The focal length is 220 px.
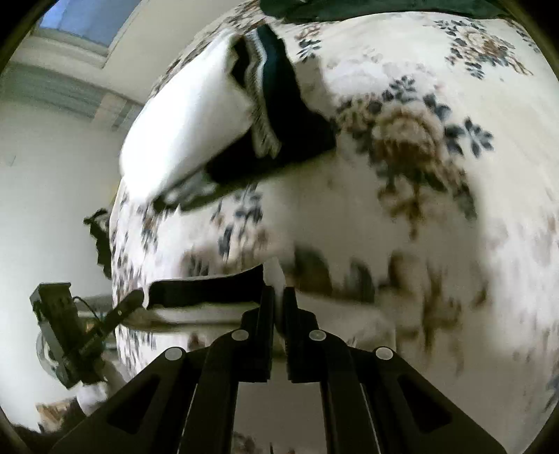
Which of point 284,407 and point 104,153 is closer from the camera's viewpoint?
point 284,407

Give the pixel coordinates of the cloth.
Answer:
[276, 276]

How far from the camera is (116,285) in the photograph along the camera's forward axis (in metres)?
0.57

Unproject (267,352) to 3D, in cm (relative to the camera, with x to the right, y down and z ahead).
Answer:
(-0.3, 4.4, 7.2)

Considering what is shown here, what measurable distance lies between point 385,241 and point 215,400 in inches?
7.48

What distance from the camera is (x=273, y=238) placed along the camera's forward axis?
25.6 centimetres

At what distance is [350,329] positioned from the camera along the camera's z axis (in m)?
0.18

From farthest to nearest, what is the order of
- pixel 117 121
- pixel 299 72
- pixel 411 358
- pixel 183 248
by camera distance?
pixel 117 121 > pixel 183 248 > pixel 299 72 > pixel 411 358

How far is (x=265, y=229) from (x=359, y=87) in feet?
0.74

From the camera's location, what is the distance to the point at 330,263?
0.21 m

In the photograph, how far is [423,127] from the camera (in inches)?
6.73

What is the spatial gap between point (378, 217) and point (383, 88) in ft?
0.55

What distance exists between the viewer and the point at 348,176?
0.708 ft

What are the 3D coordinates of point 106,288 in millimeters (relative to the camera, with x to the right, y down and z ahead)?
(-1386, 445, 1312)

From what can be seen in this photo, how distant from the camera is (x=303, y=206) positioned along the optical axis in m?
0.24

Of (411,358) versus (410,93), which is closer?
(411,358)

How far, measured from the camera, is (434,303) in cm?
14.9

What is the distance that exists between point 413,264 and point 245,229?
20.6 cm
